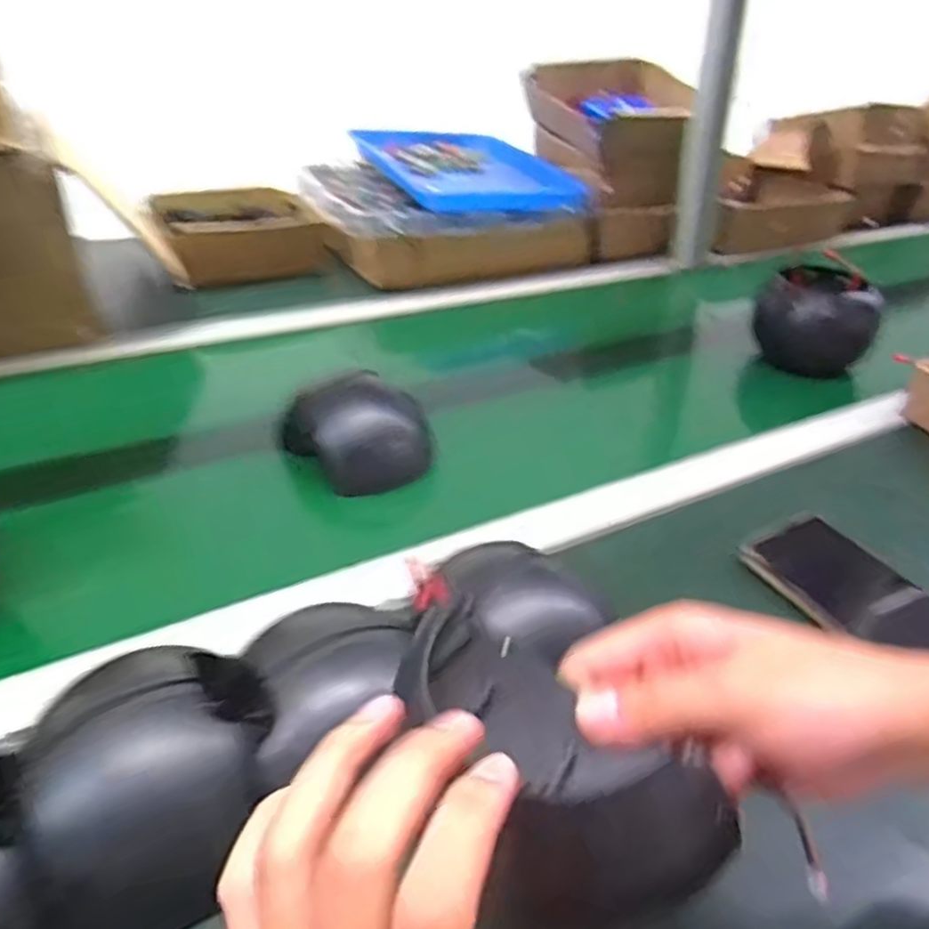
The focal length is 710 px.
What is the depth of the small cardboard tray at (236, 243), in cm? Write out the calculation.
Edges: (161, 239), (327, 226)
True size: about 21.8 cm
Size in pixels = sqrt((327 - 161)^2 + (239 - 226)^2) = 167 px
Depth = focal length * true size / size in pixels = 710 * 21.8 / 167 = 92.7 cm
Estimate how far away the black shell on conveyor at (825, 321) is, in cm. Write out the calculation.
Edges: (751, 321), (882, 321)
True size: about 14.4 cm
Size in pixels = 882 - 751 = 131 px
Depth = focal length * true size / size in pixels = 710 * 14.4 / 131 = 78.0 cm
